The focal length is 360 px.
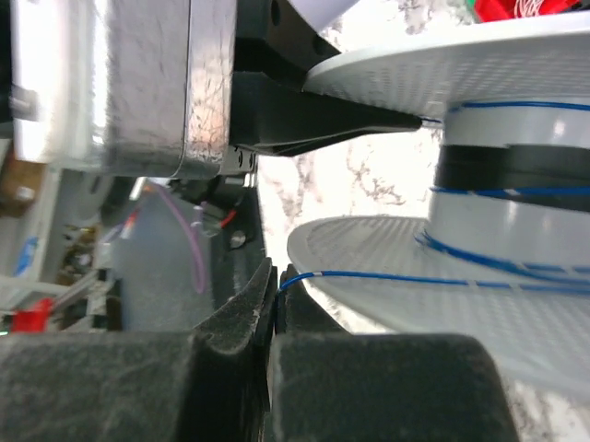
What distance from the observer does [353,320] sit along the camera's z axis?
1.445 ft

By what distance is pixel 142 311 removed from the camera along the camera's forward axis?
2.446 ft

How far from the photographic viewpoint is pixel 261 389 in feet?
0.210

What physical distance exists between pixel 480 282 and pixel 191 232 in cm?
64.5

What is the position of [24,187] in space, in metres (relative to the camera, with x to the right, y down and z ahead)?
(-1.618, -0.215, 2.112)

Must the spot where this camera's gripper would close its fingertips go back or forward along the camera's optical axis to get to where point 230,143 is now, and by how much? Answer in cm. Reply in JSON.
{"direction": "back", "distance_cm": 3.5}

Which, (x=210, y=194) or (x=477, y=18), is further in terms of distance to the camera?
(x=210, y=194)

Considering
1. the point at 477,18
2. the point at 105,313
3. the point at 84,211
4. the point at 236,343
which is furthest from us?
the point at 84,211

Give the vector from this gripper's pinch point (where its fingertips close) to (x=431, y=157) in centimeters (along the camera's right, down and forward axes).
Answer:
(17.0, -10.1, 29.2)

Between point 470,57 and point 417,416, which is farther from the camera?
point 470,57

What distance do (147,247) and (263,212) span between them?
0.358 metres

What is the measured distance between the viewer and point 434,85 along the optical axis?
0.410 feet

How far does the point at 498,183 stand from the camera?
5.05 inches

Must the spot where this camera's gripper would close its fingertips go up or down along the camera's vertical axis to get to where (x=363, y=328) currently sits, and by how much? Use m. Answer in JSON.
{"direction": "down", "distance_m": 0.105}

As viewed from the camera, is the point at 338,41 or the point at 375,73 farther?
the point at 338,41

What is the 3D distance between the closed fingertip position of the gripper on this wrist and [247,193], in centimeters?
49.7

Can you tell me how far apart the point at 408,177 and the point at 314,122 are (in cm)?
33.7

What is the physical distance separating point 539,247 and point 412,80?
0.073 meters

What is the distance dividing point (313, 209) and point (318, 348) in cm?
50.5

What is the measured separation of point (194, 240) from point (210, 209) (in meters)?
0.099

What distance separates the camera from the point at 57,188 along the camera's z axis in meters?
2.161

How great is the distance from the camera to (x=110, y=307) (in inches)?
32.46

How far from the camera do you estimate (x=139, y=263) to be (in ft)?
2.661

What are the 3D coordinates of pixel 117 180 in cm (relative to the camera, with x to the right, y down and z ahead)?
(-46.1, -10.9, 91.8)

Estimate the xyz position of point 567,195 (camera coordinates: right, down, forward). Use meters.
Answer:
(0.090, -0.009, 0.119)

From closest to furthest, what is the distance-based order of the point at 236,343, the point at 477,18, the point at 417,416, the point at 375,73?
the point at 417,416 < the point at 236,343 < the point at 375,73 < the point at 477,18

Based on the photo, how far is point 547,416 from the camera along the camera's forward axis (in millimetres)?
301
